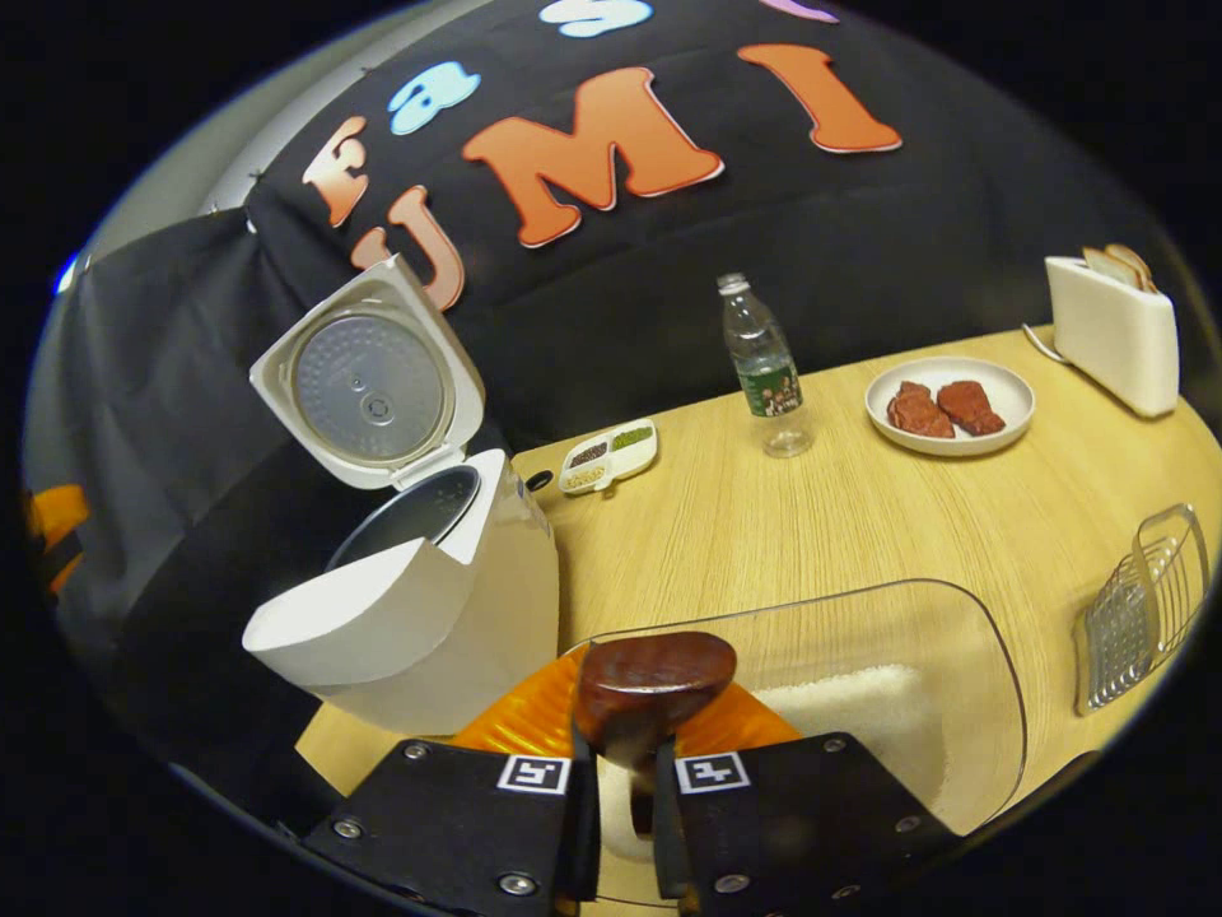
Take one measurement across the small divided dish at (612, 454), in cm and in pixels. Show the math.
Real span ≈ 17.6 cm
Opposite edges: (559, 482), (655, 433)
Span in the image = √((655 - 559)² + (482 - 433)²) = 108 px
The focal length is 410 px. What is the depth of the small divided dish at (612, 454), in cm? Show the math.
Distance = focal length × real span / span in the image = 410 × 17.6 / 108 = 66.8 cm
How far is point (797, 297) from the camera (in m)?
0.54
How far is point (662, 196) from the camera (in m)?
0.49
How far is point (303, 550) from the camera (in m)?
0.86
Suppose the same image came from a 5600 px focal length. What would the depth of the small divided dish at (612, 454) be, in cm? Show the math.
Distance = focal length × real span / span in the image = 5600 × 17.6 / 108 = 912.6 cm
